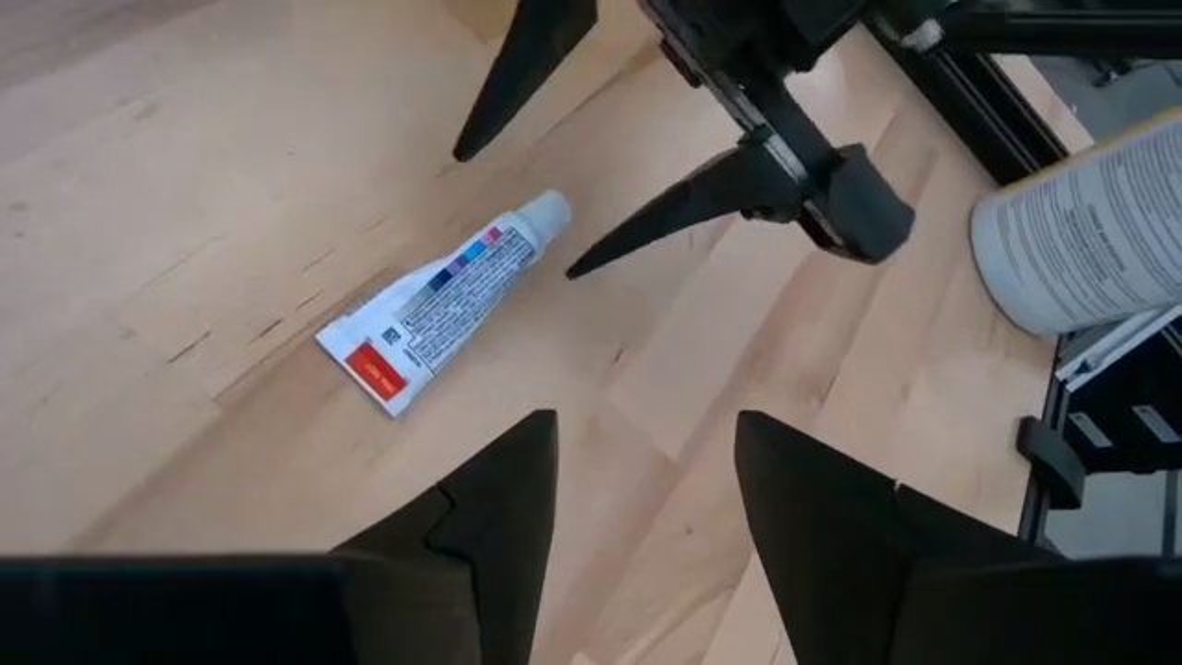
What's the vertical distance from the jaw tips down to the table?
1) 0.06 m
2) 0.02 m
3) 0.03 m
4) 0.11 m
4

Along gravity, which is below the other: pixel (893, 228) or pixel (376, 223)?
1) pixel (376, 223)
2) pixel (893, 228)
1

